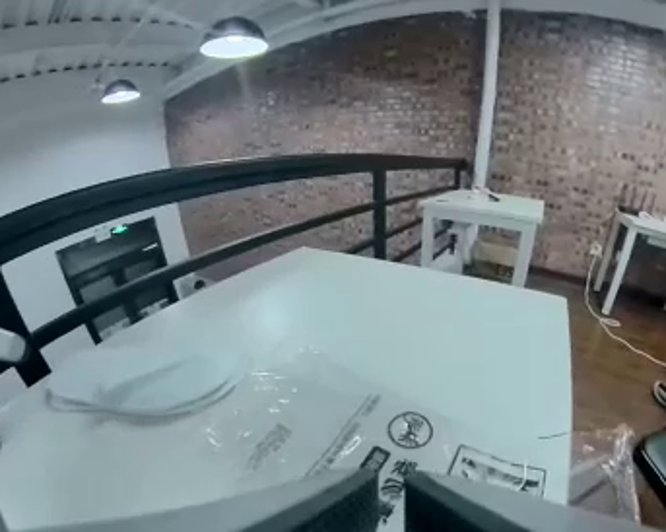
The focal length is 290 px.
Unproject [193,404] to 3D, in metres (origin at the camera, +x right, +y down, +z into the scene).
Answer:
(-0.147, 0.133, 0.269)

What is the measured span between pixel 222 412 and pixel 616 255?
3.015 meters

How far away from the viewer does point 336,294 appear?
0.478 m

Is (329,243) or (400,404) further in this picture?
(329,243)

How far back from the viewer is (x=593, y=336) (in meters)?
1.461

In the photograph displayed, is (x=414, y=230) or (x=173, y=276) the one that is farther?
(x=414, y=230)

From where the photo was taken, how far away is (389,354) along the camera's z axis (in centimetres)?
31.9

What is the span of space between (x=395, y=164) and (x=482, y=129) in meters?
1.375

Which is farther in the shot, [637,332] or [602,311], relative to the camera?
[602,311]

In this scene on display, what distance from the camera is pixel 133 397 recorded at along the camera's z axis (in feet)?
0.929

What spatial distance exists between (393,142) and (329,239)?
142.0 cm

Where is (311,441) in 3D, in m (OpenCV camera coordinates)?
(-0.023, 0.146, 0.220)

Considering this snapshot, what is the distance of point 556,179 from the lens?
82.01 inches

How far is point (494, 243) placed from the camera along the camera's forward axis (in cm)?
232.6

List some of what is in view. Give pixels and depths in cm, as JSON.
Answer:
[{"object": "bag", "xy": [334, 410], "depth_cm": 25.0}]

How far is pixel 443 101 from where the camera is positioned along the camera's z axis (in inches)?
99.13

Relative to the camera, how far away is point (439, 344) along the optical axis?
1.064ft

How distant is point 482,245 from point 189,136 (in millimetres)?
4858
